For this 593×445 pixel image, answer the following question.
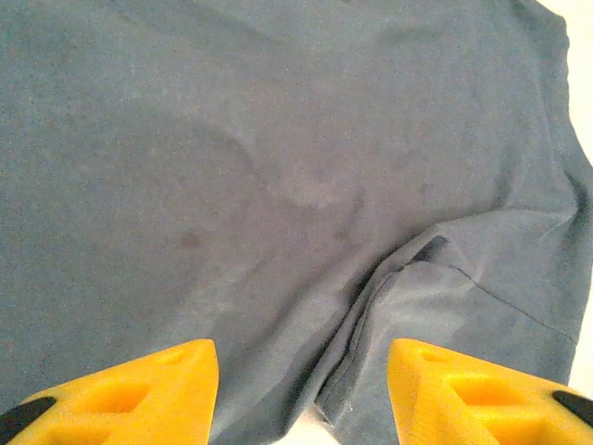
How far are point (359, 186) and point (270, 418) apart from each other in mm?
153

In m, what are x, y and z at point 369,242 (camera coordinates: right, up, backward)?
(0.048, -0.014, -0.244)

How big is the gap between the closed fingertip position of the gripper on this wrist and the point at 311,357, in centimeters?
12.0

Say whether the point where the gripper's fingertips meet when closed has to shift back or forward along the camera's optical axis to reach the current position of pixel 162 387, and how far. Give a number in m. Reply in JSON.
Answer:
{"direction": "back", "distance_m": 0.026}

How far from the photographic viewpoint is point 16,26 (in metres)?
0.179

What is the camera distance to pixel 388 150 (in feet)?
0.889

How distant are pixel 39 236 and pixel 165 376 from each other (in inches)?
5.26

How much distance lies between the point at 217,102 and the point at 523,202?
288 millimetres

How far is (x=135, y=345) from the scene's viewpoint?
0.173m

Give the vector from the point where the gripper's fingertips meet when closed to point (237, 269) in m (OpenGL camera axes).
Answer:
(-0.034, 0.009, -0.108)

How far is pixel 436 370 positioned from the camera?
72 millimetres

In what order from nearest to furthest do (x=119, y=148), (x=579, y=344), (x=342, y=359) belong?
(x=119, y=148)
(x=342, y=359)
(x=579, y=344)

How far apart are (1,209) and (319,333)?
0.169m

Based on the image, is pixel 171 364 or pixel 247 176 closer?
pixel 171 364

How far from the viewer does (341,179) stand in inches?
9.68

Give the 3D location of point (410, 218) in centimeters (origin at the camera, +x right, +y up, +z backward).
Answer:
(8.2, 0.3, -26.5)

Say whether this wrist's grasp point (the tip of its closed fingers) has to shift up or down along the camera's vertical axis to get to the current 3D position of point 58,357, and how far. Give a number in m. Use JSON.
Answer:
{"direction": "down", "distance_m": 0.025}

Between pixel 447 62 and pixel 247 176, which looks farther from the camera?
pixel 447 62

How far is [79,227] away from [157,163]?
5.0 centimetres

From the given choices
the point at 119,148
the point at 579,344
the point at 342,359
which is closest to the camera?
the point at 119,148

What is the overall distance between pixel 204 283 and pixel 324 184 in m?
0.100

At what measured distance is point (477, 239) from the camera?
0.265 metres

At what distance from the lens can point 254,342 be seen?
19.5cm

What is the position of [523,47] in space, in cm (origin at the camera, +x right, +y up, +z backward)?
(24.5, 18.9, -39.1)

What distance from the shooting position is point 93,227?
175 millimetres

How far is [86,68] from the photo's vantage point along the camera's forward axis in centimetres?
19.0

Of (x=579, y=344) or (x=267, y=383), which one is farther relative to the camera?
(x=579, y=344)
